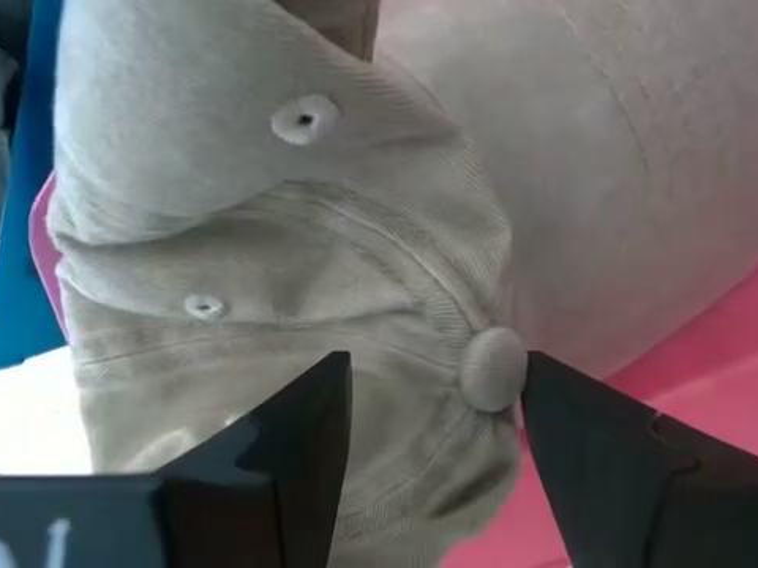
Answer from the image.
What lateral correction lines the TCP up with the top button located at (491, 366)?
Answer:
Laterally, the top button located at (491, 366) lies away from the gripper tips by 0.9 centimeters right.
